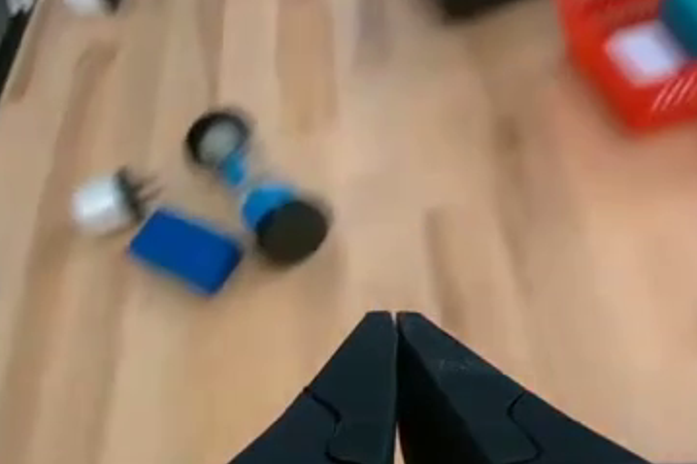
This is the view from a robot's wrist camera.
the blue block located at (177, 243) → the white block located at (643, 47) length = 30 cm
